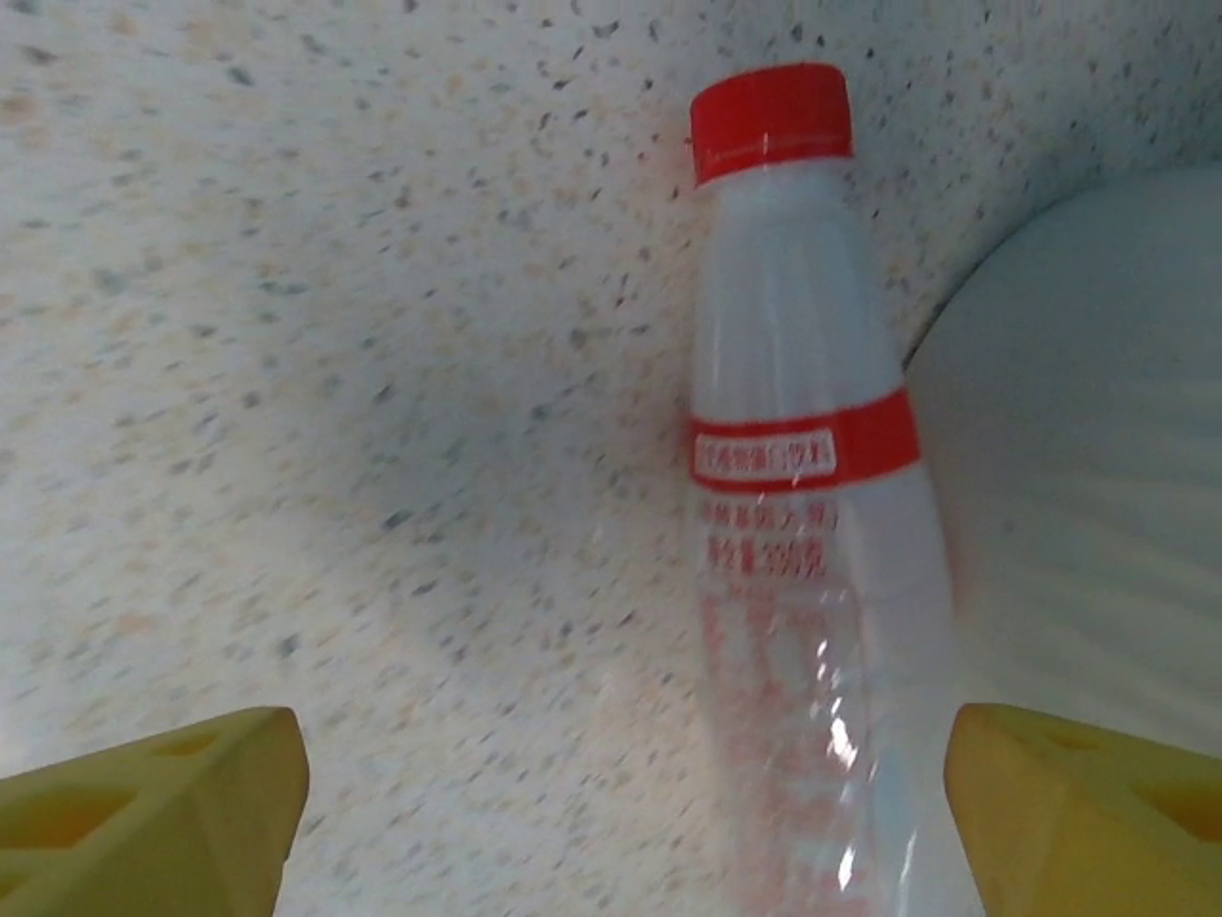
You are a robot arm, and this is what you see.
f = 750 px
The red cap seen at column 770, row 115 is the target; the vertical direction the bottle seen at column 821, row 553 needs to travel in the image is up.
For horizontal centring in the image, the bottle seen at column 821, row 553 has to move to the left.
